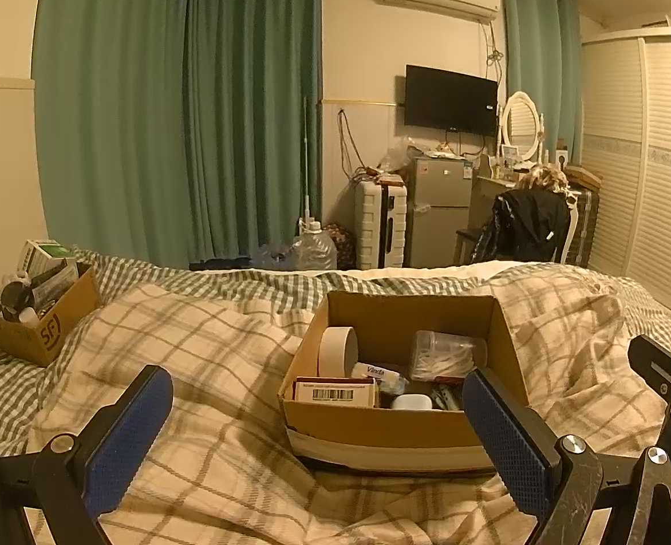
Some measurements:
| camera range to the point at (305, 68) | 2.09 metres |
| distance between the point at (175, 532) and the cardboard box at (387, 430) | 0.18 metres |
